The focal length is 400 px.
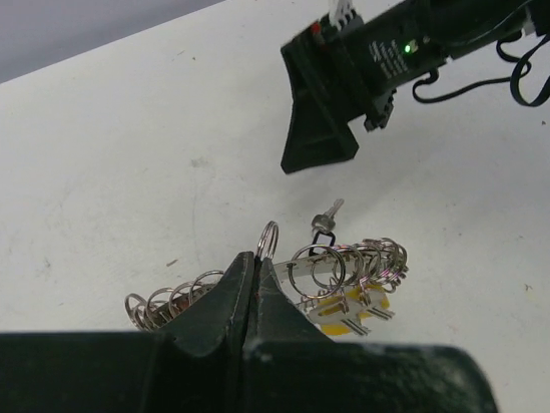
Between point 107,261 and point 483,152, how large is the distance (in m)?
0.472

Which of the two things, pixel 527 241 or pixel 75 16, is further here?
pixel 75 16

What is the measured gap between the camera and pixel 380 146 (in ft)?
1.656

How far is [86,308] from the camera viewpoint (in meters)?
0.370

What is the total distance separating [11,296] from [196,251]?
0.183m

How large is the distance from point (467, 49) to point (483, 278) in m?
0.249

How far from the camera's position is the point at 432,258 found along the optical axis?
0.428m

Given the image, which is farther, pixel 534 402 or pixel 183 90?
pixel 183 90

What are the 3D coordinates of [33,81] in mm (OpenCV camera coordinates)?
(-324, -167, 522)

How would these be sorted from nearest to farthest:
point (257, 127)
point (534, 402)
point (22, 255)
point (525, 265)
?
point (534, 402)
point (22, 255)
point (525, 265)
point (257, 127)

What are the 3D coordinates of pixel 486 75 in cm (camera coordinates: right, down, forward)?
(31.4, -19.4, 59.2)

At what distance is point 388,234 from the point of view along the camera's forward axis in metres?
0.440

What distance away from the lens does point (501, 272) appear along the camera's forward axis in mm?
424

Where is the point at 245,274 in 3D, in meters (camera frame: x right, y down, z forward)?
(-0.009, 0.020, 0.118)

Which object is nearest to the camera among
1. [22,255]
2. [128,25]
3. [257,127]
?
[22,255]

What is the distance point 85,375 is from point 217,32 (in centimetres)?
63.9

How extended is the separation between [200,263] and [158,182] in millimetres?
114

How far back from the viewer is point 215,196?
449 millimetres

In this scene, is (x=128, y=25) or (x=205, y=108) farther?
(x=128, y=25)

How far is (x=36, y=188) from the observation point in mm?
436

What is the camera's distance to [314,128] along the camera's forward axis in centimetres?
32.6

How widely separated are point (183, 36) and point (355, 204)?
367mm

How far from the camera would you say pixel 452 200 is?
46.9 cm
